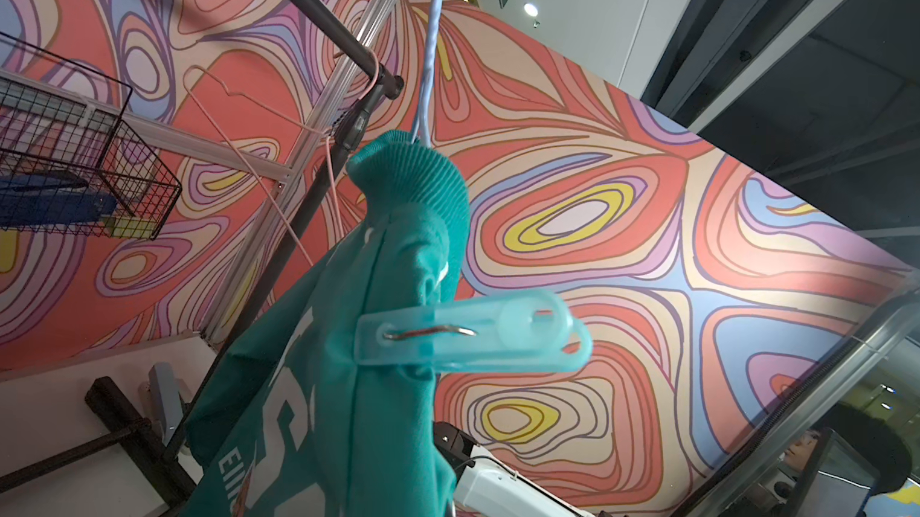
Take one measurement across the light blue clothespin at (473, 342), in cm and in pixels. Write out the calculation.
True size: about 1.4 cm
Edges: (473, 299), (473, 372)
Size in the image = 372 - 299 = 73 px
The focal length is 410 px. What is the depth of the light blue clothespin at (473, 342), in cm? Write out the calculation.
Distance = focal length * true size / size in the image = 410 * 1.4 / 73 = 7.9 cm
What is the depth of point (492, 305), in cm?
8.1
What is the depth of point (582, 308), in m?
0.761
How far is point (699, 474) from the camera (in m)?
0.715
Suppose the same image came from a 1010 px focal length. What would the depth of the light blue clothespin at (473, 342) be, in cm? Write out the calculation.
Distance = focal length * true size / size in the image = 1010 * 1.4 / 73 = 19.4 cm
